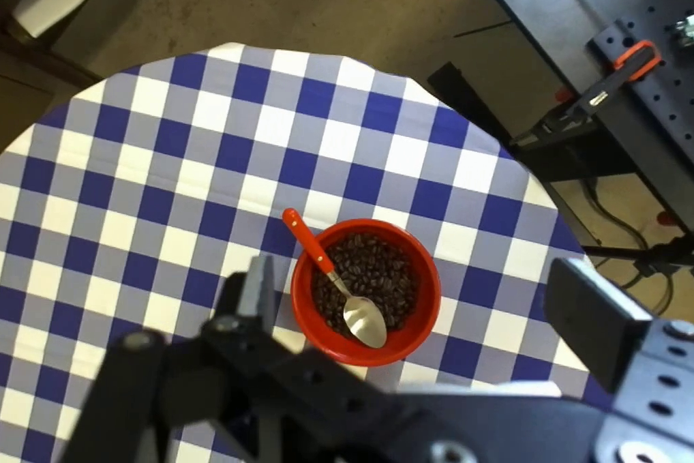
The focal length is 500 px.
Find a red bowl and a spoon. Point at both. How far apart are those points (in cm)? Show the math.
Red bowl: pixel (348, 351), depth ~ 58.0 cm
Spoon: pixel (363, 317), depth ~ 58.2 cm
Gap in the image plane ~ 4.3 cm
Depth gap = 58.2 - 58.0 = 0.2 cm
Straight-line distance = sqrt(gap in the image plane**2 + depth gap**2) = sqrt(4.3**2 + 0.2**2) = 4.3 cm
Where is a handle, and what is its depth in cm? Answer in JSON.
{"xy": [294, 221], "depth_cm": 52.9}
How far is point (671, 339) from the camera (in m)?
0.114
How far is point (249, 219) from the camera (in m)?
0.621
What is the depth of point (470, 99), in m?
1.305
